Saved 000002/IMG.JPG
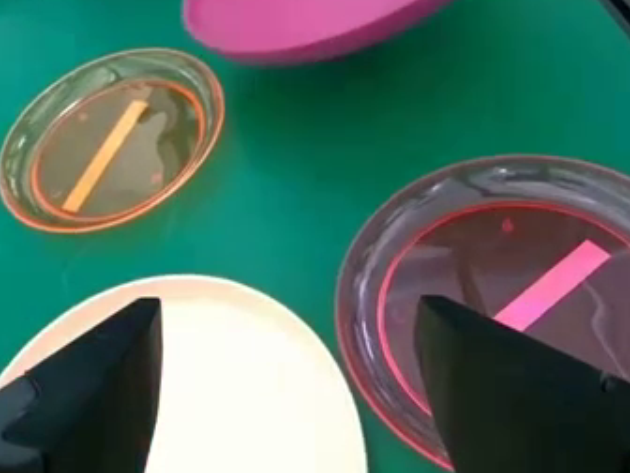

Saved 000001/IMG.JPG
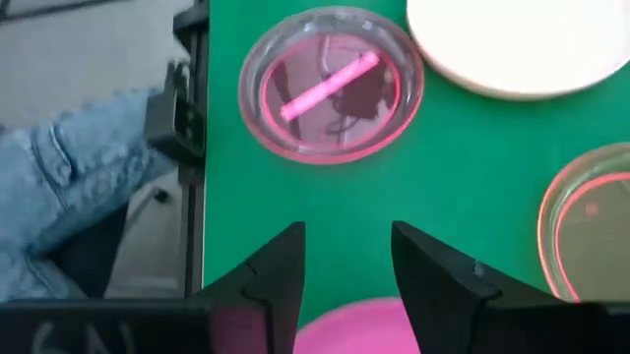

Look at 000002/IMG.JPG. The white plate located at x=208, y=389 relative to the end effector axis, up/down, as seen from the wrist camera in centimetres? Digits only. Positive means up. -10.9
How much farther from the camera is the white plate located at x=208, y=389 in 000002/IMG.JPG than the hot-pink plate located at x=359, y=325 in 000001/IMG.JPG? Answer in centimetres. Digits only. 6.6
